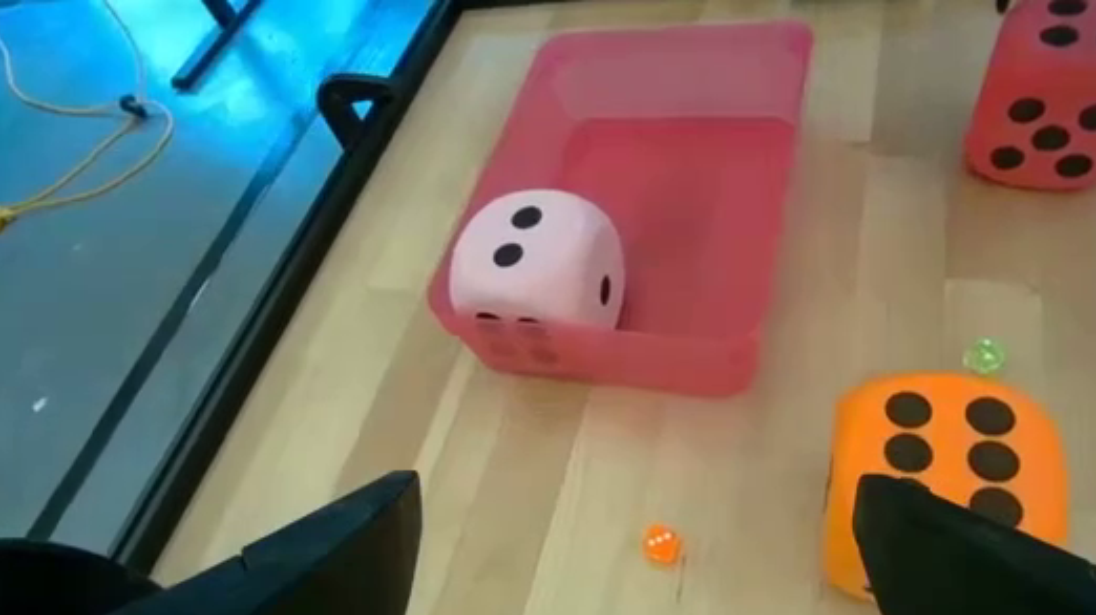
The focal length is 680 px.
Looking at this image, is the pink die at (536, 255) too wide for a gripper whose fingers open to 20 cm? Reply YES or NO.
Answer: NO.
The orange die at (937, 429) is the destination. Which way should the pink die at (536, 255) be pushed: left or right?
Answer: Right.
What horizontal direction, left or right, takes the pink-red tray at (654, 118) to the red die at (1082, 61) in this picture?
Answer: Right.
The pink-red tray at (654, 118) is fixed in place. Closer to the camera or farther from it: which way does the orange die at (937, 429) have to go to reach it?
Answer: Farther.
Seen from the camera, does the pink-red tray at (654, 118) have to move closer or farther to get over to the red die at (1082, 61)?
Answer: Closer.
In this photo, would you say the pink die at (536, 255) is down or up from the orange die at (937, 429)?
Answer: Up.
